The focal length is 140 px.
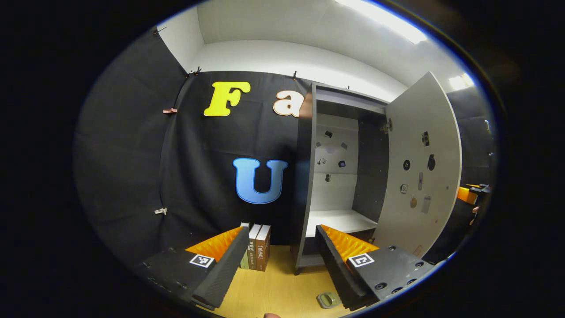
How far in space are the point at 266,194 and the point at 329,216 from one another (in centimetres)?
41.1

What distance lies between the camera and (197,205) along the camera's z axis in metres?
0.747

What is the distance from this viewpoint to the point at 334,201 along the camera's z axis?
76.0 centimetres

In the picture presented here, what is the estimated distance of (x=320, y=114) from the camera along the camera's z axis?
0.764 m

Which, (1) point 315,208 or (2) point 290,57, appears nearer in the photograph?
(1) point 315,208

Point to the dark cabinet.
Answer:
(304, 176)

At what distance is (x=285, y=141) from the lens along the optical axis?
885 millimetres

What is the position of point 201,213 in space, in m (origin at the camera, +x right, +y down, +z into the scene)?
(-0.523, 0.391, 0.748)

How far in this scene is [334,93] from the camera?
482 millimetres

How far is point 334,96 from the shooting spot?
0.484 m

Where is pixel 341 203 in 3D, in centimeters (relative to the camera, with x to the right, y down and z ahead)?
(36.0, 30.1, 76.2)

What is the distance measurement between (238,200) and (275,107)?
2.377 ft

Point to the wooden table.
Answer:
[273, 287]

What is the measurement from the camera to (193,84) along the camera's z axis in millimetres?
771

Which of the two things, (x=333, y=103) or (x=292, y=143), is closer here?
(x=333, y=103)

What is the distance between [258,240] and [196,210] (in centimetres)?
51.7

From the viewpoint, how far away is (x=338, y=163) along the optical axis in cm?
76.8

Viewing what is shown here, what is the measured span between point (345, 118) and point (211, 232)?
1212mm
